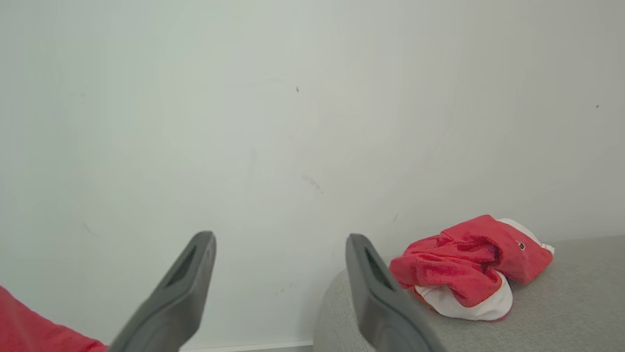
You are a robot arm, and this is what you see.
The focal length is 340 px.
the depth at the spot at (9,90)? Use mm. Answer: 516 mm
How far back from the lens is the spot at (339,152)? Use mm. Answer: 614 mm
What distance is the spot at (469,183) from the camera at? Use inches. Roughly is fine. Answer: 26 in
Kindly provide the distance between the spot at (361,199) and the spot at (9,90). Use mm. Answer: 636 mm
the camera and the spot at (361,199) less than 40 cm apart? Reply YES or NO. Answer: NO
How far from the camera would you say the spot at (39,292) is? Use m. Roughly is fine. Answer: 0.60 m
